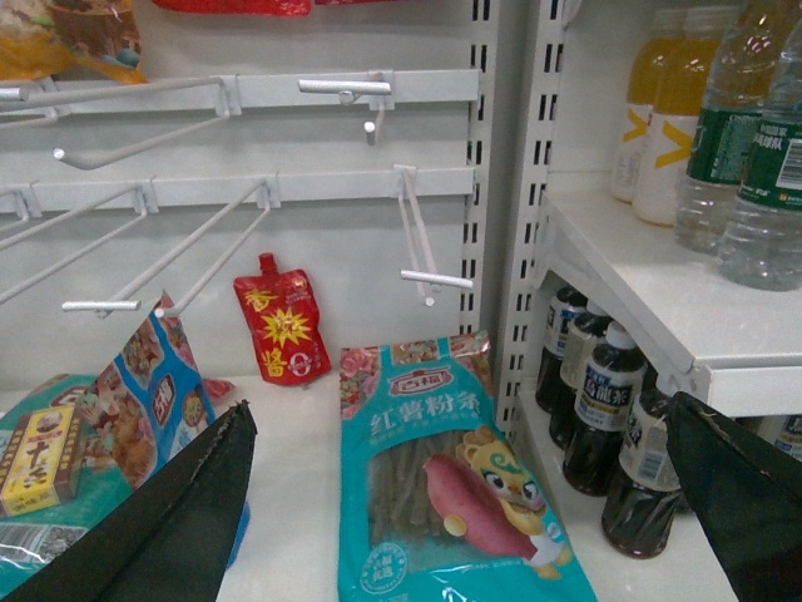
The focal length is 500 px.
Input: Determine the vertical component, in the gripper camera image, of the teal noodle packet at <446, 521>'s offset from the gripper's pointing line. A rough figure will do.
Output: 302 millimetres down
Input: Approach-axis distance from fingertips to the teal noodle packet at <446, 521>, please. A rough figure will do.
Output: 206 millimetres
